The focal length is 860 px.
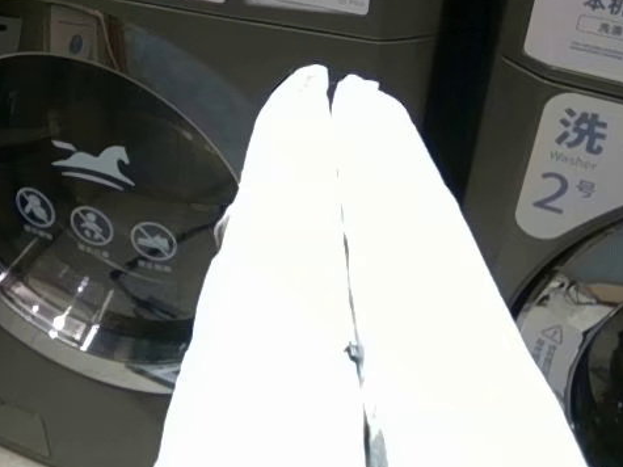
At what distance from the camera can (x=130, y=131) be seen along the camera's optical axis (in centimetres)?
86.4

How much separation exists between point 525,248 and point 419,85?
0.581 ft

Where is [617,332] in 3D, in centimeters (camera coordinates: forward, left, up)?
(82.4, -28.0, -9.0)

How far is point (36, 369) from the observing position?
1180 mm

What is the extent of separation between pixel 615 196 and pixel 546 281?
4.76 inches

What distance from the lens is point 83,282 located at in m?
1.041

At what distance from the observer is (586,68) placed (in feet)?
2.150

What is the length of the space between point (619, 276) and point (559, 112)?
0.581ft

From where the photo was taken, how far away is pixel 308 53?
0.729m

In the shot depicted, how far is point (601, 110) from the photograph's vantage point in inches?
26.53

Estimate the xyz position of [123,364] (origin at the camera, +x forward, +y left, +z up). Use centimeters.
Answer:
(109.0, 24.0, -16.4)

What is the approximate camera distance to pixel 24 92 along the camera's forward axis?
87.4cm

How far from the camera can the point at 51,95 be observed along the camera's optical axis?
0.865m

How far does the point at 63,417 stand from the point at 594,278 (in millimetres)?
791

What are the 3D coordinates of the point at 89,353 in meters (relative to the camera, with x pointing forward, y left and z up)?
(1.098, 0.286, -0.152)

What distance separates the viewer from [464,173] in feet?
2.649
